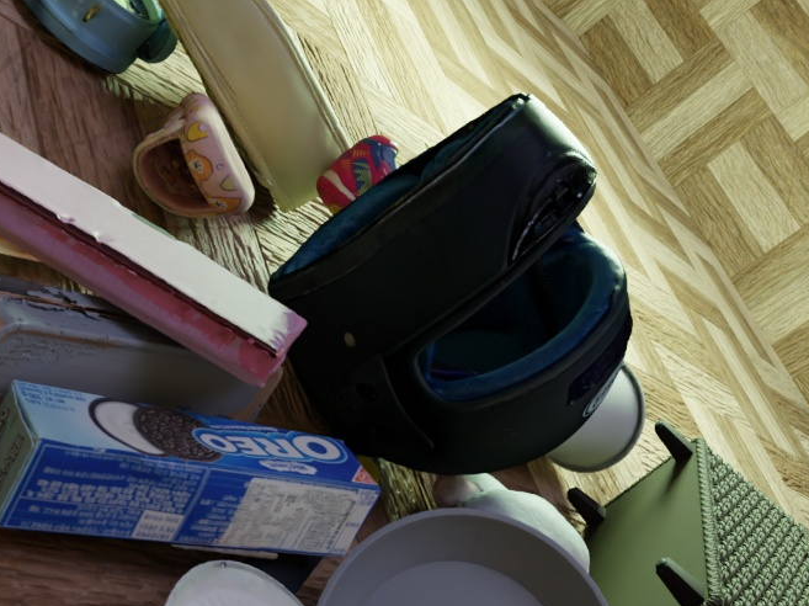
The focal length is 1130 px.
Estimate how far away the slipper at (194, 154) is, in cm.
88.4
